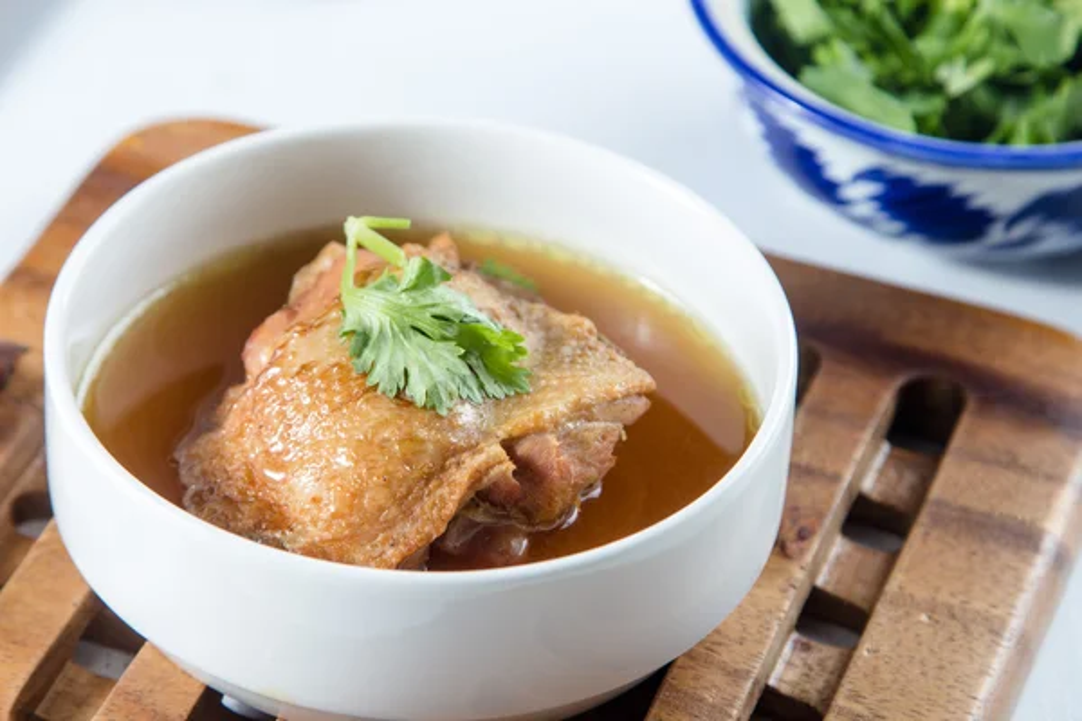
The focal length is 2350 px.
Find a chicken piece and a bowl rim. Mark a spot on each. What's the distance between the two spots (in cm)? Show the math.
Chicken piece: at (401, 449), depth ≈ 38.3 cm
Bowl rim: at (395, 577), depth ≈ 35.5 cm
Gap in the image plane ≈ 1.8 cm
Depth gap = 38.3 − 35.5 = 2.8 cm
Straight-line distance = √(gap in the image plane² + depth gap²) = √(1.8² + 2.8²) = 3.3 cm
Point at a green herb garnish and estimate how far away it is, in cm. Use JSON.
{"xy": [422, 328], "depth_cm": 39.3}
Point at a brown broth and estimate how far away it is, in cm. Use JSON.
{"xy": [621, 307], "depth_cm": 45.2}
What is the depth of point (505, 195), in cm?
45.6
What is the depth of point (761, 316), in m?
0.418
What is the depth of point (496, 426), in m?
0.392
